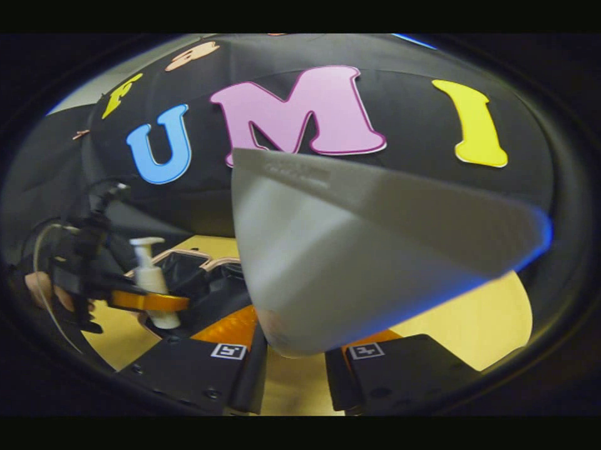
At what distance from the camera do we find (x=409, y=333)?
21.1 centimetres

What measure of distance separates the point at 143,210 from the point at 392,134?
2.804 ft

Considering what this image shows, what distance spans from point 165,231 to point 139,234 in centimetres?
15.5

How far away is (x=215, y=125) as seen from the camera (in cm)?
38.6

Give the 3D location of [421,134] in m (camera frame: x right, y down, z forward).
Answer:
(0.254, -0.221, 0.276)

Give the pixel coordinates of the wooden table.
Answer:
(472, 325)

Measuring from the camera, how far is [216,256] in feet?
1.727

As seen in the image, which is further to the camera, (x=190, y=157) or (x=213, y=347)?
(x=190, y=157)

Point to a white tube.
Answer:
[366, 262]

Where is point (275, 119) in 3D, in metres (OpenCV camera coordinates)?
(-0.050, -0.266, 0.346)

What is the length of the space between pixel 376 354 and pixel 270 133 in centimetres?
44.4

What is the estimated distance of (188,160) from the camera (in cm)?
46.5

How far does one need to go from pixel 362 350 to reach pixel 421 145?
0.412 meters

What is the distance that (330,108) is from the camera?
0.303m

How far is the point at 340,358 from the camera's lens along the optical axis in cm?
6.4

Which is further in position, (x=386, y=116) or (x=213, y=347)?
(x=386, y=116)

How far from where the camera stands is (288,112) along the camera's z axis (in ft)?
1.081

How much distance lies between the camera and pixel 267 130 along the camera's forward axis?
369 mm

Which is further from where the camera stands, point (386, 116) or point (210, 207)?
point (210, 207)
